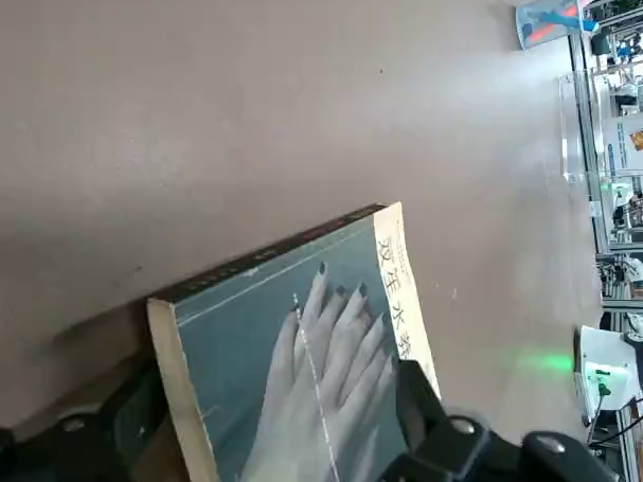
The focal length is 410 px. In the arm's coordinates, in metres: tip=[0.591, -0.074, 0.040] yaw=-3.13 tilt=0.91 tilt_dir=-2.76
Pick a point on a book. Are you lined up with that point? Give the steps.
Book: pixel (304, 344)
Going straight down, the gripper lands at: (263, 363)
Gap right in the image: about 0.029 m
Gap up in the image: about 0.005 m
Image right, in the arm's axes = (cos(yaw), sin(yaw)) = (cos(-3.13), sin(-3.13)) = (-1.000, -0.012)
Image up, in the arm's axes = (-sin(yaw), cos(yaw)) = (0.012, -1.000)
Move = gap right * image right + gap up * image up = 0.029 * (-1.000, -0.012) + 0.005 * (0.012, -1.000) = (-0.029, -0.005) m
Goal = tip + move = (0.591, -0.074) + (-0.029, -0.005) = (0.562, -0.079) m
Distance to move = sqrt((-0.029)^2 + (-0.005)^2) = 0.029 m
Lined up (within 0.02 m)? 0.029 >= 0.02, so no
